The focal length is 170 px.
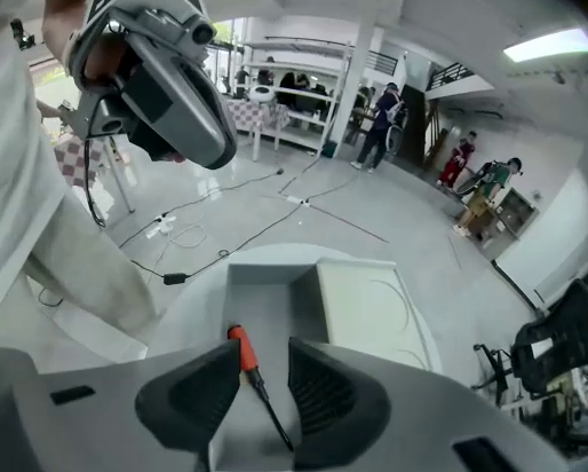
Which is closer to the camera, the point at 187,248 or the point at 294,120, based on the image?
the point at 187,248

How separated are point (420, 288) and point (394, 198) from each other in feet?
5.100

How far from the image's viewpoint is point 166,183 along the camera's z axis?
1380 mm

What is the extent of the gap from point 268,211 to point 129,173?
1674 millimetres

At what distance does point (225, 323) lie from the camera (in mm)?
190

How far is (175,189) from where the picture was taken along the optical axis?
1349mm

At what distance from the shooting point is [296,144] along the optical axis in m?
3.057

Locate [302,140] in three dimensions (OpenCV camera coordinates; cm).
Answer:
(17.0, -155.7, 269.6)

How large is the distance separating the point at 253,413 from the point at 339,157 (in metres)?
3.484

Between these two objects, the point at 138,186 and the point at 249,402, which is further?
the point at 138,186

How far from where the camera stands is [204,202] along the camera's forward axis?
52.01 inches

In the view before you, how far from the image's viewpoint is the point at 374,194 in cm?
232.5

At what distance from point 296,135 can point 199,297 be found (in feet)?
10.398

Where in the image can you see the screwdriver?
(244,356)

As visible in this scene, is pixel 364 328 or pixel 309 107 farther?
pixel 309 107

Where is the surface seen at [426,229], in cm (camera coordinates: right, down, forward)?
(176.9, -11.8, 209.6)

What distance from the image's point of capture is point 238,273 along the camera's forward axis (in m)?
0.237

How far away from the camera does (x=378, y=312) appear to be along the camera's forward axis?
8.10 inches
